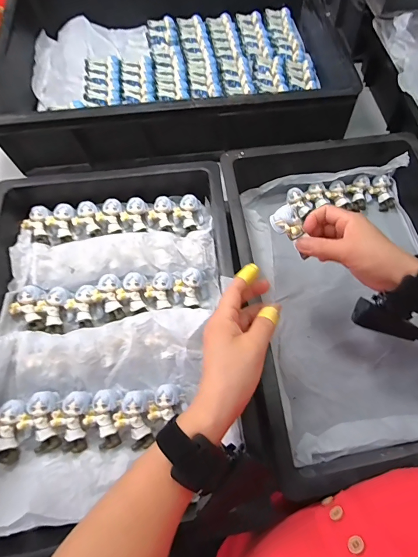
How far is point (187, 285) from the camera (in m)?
0.428
